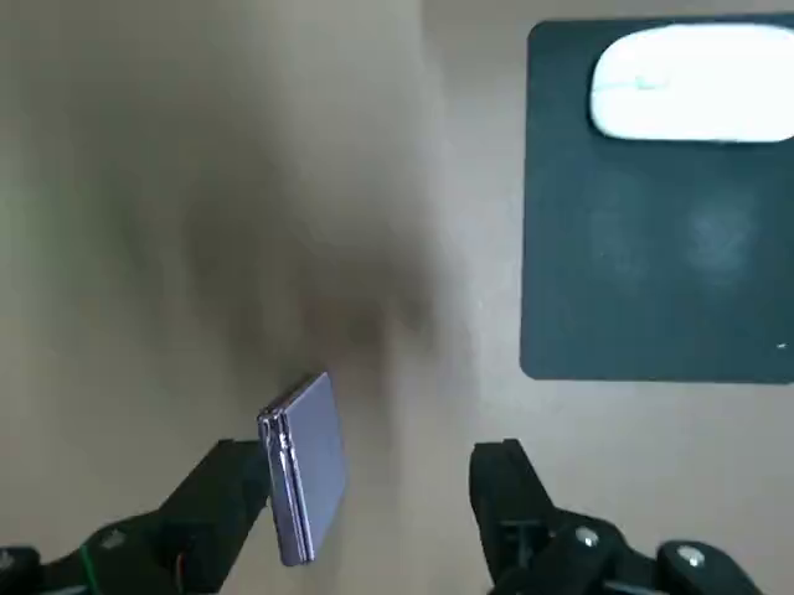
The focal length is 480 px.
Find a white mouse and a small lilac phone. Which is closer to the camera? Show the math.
White mouse: pixel (689, 89), depth ≈ 25.0 cm
Small lilac phone: pixel (300, 465), depth ≈ 21.9 cm
Compare the depths: 21.9 < 25.0
Answer: small lilac phone
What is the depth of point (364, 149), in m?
0.290
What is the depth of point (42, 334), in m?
0.317
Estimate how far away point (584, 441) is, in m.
0.293
